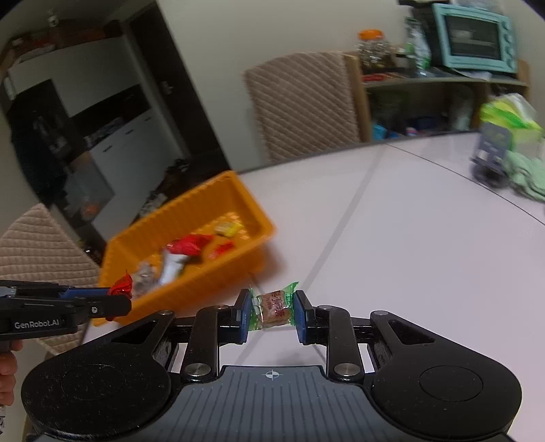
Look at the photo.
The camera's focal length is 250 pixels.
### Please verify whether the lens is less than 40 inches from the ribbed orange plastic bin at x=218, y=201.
Yes

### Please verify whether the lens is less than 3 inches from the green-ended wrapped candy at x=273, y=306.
No

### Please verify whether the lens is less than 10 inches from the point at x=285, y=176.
No

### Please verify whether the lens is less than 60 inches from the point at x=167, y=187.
No

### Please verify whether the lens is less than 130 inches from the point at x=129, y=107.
Yes

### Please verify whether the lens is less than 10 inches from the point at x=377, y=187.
No

